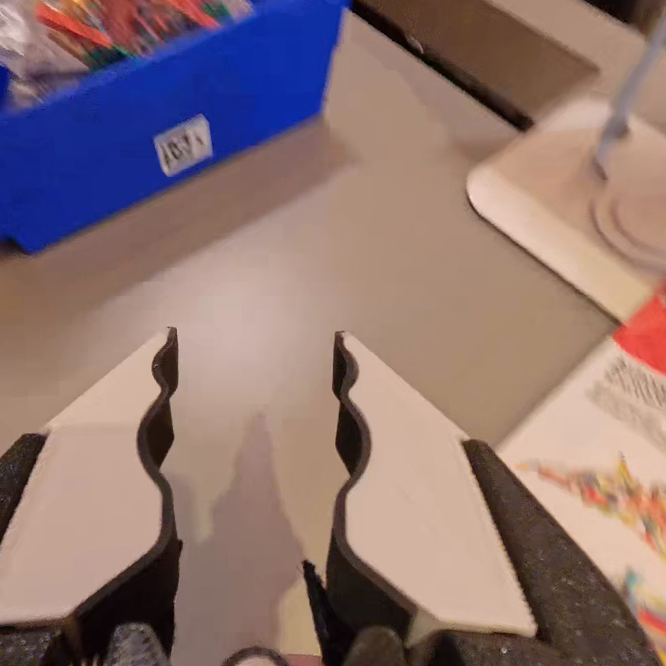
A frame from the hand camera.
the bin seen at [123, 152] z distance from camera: 0.308m
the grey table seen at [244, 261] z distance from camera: 0.336m
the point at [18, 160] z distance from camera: 0.259m
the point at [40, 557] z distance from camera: 0.059m
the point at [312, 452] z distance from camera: 0.272m
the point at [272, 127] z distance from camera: 0.388m
